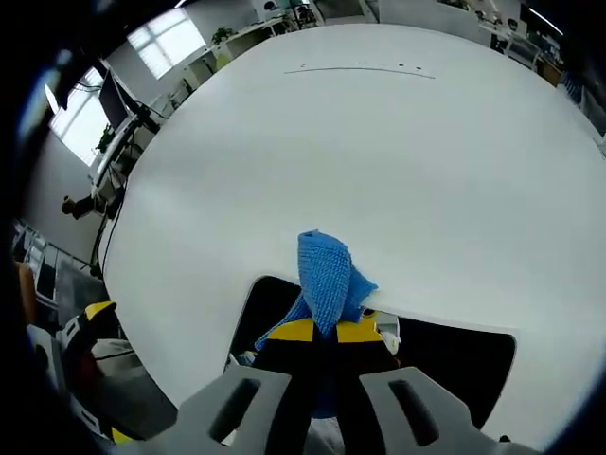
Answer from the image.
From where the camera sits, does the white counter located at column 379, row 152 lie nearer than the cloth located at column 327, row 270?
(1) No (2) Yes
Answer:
1
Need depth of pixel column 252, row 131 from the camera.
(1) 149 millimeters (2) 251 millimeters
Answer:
2
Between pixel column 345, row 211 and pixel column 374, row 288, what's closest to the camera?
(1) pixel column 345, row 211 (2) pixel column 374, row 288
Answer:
2
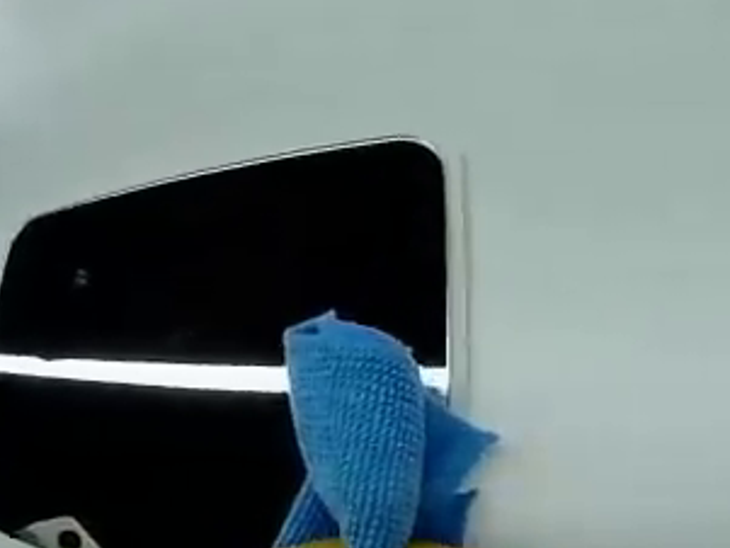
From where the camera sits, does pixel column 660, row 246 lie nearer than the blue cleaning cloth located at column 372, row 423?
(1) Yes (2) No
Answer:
2
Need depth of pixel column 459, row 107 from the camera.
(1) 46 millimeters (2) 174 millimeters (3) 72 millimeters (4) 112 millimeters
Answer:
2
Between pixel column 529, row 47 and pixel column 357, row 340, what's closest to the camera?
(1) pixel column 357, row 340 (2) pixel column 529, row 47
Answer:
1
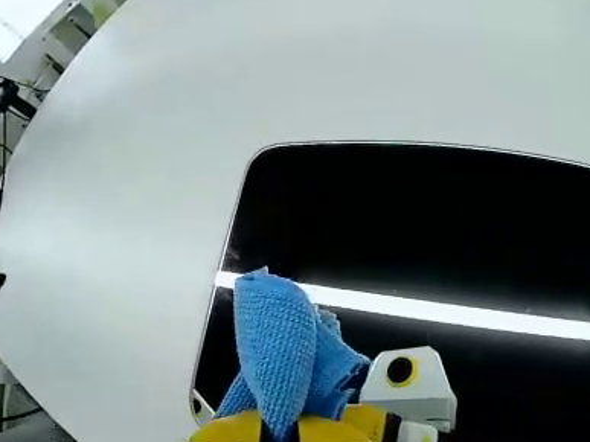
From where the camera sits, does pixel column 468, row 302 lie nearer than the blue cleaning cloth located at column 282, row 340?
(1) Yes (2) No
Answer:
2
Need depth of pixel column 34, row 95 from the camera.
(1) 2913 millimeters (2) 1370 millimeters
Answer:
1
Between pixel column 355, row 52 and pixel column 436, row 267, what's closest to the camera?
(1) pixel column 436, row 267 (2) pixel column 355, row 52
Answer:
1
